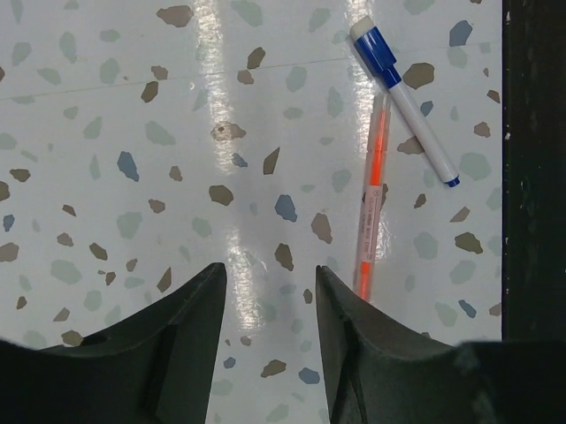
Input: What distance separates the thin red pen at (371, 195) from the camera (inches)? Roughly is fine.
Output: 8
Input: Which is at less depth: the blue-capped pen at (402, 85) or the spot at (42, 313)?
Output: blue-capped pen at (402, 85)
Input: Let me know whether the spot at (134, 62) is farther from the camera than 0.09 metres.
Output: Yes
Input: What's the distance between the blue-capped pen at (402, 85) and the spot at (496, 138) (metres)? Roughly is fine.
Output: 0.07
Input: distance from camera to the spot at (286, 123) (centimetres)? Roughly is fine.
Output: 21
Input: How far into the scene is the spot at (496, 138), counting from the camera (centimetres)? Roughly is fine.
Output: 21
